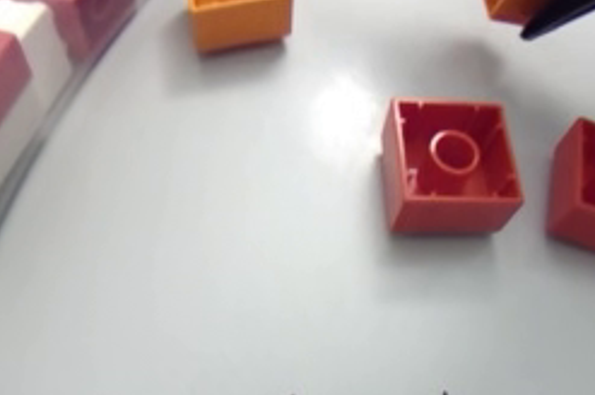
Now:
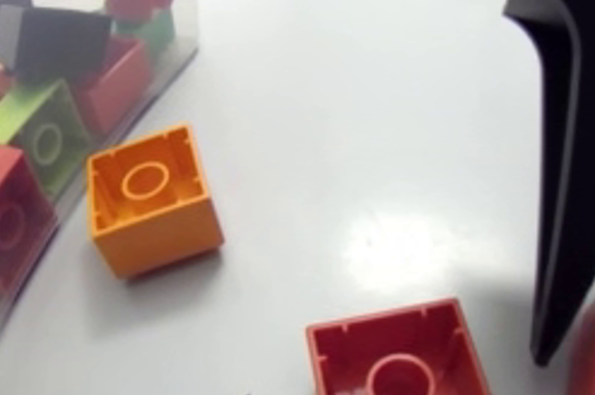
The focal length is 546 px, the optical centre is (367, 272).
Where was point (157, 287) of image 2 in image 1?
[226, 64]
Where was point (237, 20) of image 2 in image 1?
out of view
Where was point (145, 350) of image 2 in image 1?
[217, 109]
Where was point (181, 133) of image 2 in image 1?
out of view
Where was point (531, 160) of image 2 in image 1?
hidden
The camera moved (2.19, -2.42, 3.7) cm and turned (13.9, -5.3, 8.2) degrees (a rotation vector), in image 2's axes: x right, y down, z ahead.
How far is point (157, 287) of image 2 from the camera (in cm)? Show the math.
Same point in image 1: (226, 64)
Lens distortion: too large to triangulate
Depth ≈ 14.1 cm
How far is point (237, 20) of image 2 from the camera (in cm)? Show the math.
Same point in image 1: out of view, so can't triangulate
Depth ≈ 22.1 cm
